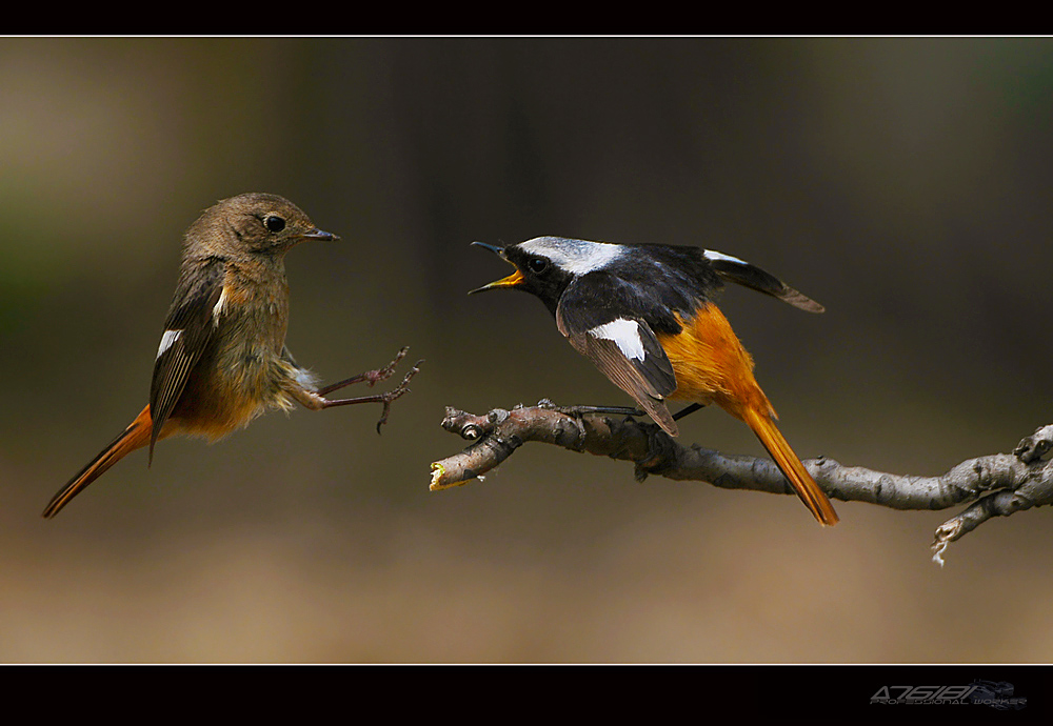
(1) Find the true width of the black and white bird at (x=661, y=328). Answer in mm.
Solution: About 49mm.
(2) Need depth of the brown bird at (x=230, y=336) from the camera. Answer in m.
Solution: About 0.292m.
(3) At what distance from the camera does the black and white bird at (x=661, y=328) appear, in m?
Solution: About 0.292m.
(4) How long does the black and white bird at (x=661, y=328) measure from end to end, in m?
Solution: About 0.133m.
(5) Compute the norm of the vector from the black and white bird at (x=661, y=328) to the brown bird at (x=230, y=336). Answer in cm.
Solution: About 12.6cm.
